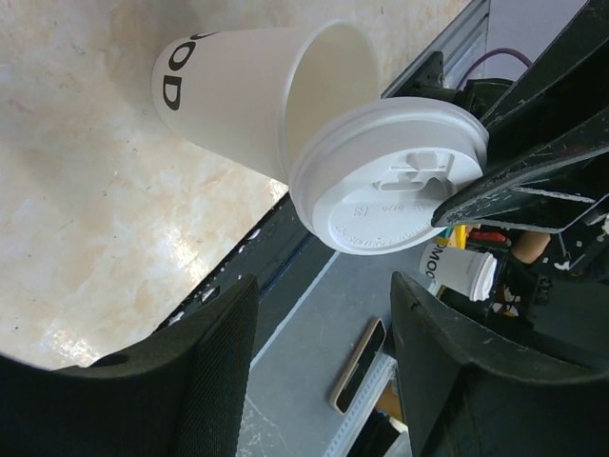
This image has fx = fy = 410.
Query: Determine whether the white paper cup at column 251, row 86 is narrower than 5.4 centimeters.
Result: no
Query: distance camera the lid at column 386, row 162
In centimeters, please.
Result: Close to 15 centimeters.
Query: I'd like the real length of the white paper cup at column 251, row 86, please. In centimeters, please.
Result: Estimated 13 centimeters.
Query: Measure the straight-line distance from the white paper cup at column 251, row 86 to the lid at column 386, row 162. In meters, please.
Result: About 0.07 meters.
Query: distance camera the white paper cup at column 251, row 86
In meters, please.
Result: Looks like 0.18 meters.
